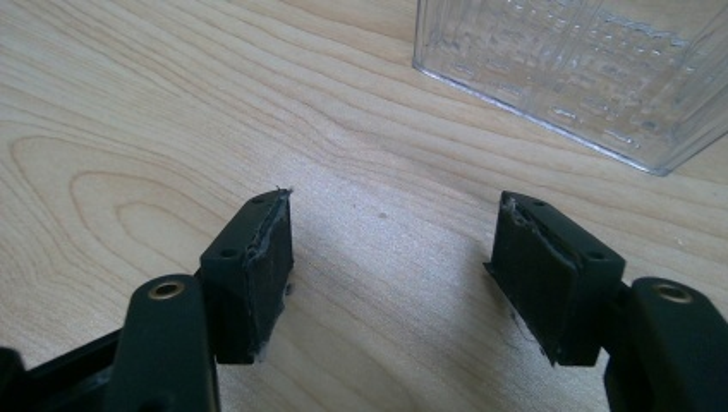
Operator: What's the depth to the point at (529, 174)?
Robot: 0.122 meters
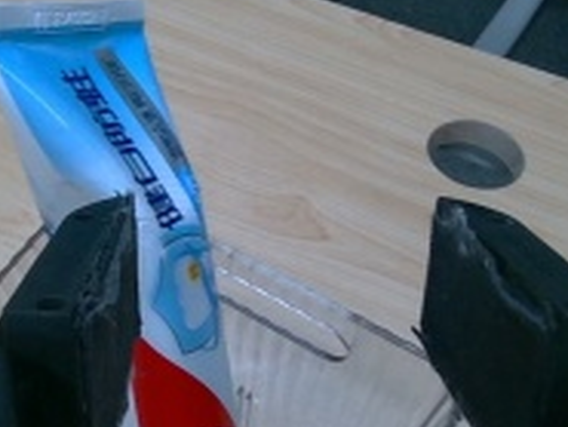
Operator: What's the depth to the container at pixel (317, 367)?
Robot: 0.177 meters
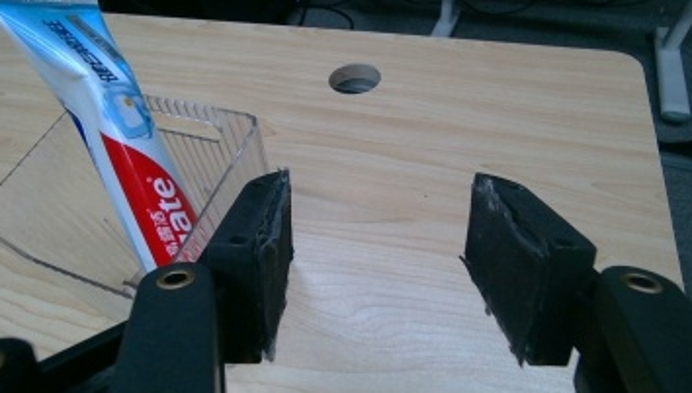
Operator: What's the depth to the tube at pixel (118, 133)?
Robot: 0.197 meters
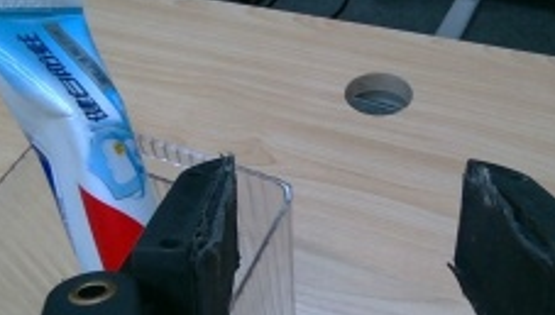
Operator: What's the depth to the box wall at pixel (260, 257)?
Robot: 0.168 meters
